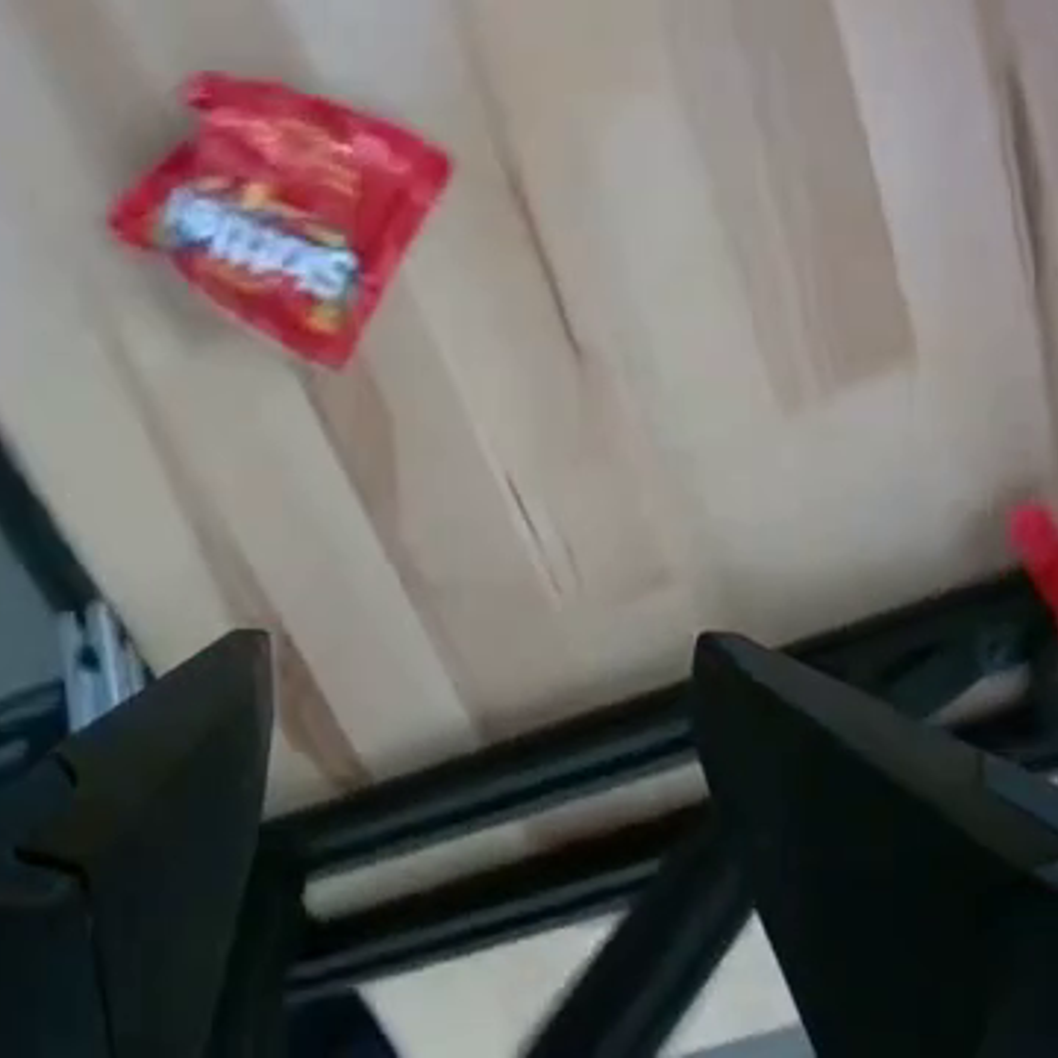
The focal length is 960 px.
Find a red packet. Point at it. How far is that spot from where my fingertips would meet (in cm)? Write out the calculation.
Where the fingertips would meet: pixel (511, 689), depth ≈ 10.9 cm
Red packet: pixel (283, 204), depth ≈ 26.7 cm
Ahead = object depth − fingertip depth = 26.7 − 10.9 = 15.8 cm
Right of the fingertips ≈ -4.8 cm
Down from the fingertips ≈ -10.8 cm
Distance = √(ahead² + right² + down²) = √(15.8² + (-4.8)² + (-10.8)²) = 19.7 cm
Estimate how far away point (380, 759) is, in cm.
35.6
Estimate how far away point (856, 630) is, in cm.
32.1
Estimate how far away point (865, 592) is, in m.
0.320
